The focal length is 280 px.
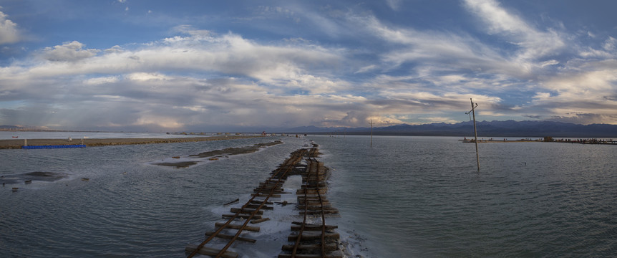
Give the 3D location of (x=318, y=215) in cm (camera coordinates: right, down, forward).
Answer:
(46, 384, 1241)

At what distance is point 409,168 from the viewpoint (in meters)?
32.1

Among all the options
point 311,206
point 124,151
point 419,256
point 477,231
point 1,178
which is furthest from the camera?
point 124,151

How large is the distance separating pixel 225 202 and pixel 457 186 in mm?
16469

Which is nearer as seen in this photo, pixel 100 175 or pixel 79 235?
pixel 79 235

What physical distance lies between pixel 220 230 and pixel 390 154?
4810 cm

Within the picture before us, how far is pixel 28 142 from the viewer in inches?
2699

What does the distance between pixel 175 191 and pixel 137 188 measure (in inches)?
117

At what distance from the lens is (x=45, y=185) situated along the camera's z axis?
18.8m

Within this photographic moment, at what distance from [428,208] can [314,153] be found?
3868cm

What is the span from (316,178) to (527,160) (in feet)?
124

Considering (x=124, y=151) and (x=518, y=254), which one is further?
(x=124, y=151)

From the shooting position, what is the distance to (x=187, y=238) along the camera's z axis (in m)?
9.77

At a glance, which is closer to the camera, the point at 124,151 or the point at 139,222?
the point at 139,222

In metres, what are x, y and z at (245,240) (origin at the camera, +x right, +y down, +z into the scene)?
(-2.05, 3.65, 9.14)

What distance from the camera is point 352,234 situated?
1036cm

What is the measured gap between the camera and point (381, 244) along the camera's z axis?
9.66 metres

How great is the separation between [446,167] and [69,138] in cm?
8902

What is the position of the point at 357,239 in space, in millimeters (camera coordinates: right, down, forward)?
(1738, 3919, 9891)

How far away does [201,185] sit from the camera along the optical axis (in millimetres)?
20281

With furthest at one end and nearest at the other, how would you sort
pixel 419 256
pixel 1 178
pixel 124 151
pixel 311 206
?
pixel 124 151 > pixel 1 178 > pixel 311 206 > pixel 419 256

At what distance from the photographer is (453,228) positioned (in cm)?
1138

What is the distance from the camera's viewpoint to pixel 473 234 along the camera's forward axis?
35.3 ft
